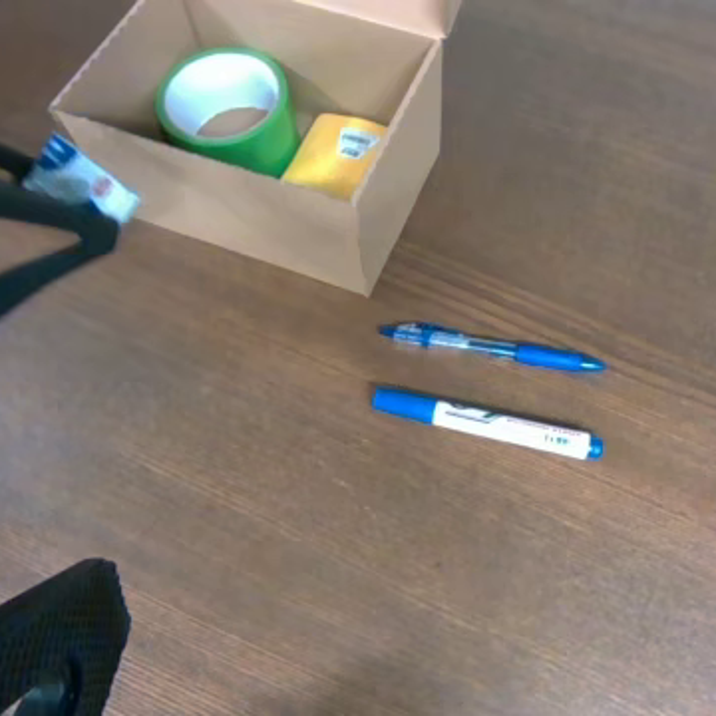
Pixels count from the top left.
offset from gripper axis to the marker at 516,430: 1.8 inches to the right, 5.0 inches down.
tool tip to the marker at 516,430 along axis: 10.1 inches.
